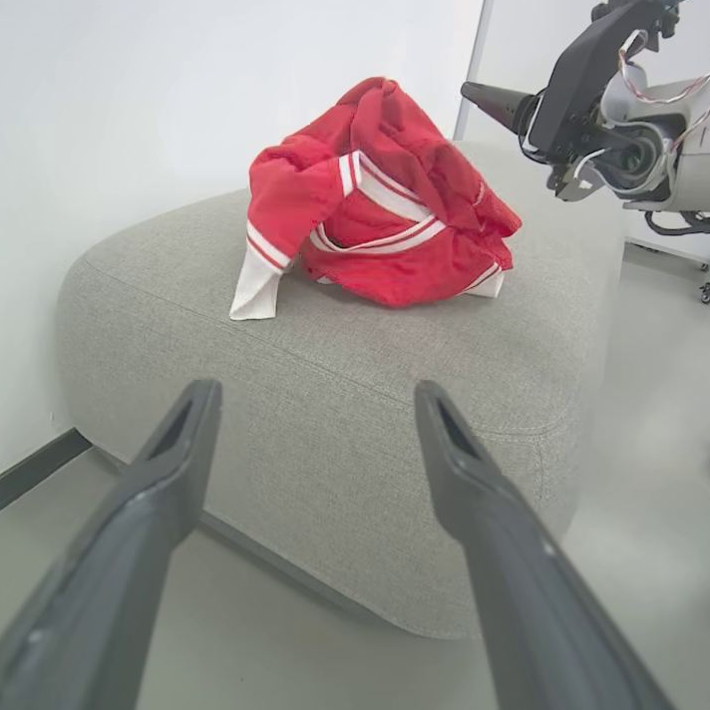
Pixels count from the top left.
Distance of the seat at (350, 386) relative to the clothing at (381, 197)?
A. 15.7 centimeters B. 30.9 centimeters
A. 15.7 centimeters

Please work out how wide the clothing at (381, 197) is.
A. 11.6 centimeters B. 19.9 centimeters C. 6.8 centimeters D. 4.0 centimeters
B. 19.9 centimeters

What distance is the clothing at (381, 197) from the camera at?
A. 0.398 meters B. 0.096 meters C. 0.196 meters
A. 0.398 meters

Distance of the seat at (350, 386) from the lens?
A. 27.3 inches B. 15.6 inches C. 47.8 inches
B. 15.6 inches

